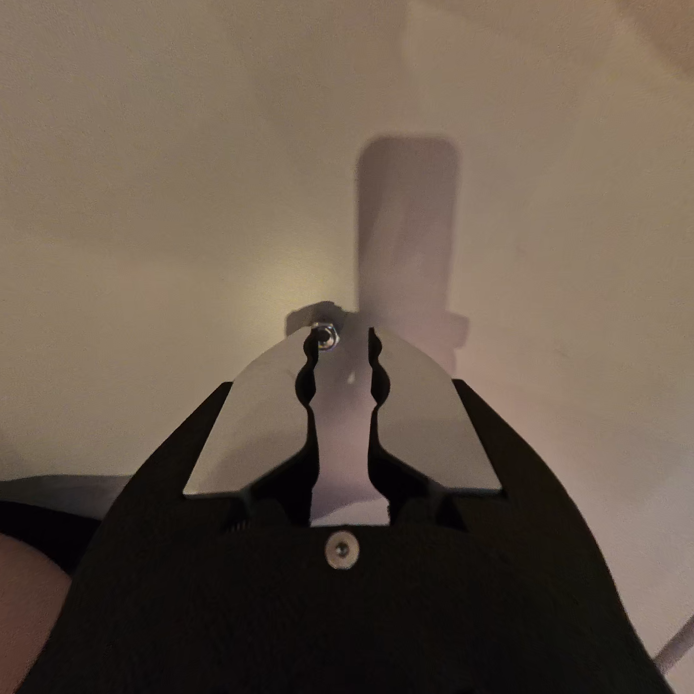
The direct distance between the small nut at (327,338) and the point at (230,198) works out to 8 centimetres.
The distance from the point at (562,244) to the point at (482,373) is 8 centimetres.
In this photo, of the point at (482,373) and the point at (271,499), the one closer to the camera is the point at (271,499).
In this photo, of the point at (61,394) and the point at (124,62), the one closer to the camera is the point at (124,62).
